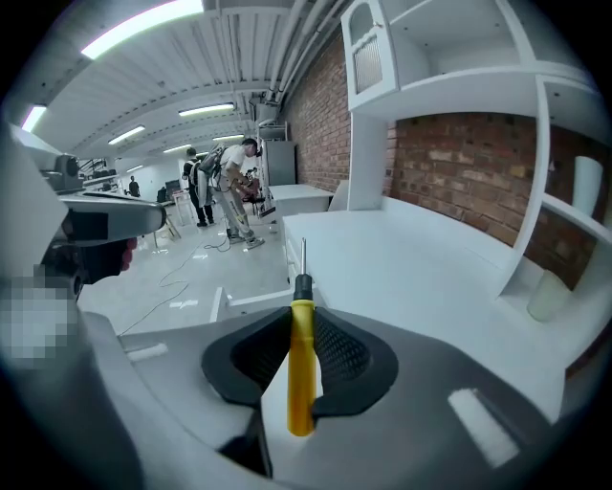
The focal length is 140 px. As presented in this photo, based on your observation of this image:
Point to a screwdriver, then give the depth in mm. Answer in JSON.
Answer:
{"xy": [299, 367], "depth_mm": 89}

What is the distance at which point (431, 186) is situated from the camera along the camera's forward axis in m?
0.56

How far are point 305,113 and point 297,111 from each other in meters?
0.44

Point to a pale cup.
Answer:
[546, 292]

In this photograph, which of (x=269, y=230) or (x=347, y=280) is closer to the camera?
(x=347, y=280)

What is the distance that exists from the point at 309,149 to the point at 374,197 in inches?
64.12

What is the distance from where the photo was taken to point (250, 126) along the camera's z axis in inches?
153.83

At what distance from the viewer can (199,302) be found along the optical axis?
1.12 m

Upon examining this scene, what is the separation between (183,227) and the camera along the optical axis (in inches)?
116.22

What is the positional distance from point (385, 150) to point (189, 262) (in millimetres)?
2431

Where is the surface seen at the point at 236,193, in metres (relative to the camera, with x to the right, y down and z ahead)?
(-0.931, -0.637, 1.785)

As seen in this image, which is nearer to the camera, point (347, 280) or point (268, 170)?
point (347, 280)

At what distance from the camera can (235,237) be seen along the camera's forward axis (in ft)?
7.33

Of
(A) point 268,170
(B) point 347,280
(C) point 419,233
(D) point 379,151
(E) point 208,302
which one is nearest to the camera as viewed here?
(B) point 347,280

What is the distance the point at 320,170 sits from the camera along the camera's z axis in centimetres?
172.7

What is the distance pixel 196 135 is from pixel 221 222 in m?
3.61

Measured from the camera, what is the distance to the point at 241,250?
1965 millimetres

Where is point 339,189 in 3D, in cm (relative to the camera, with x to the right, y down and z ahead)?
(30.8, -46.7, 125.9)

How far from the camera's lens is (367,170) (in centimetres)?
70.9
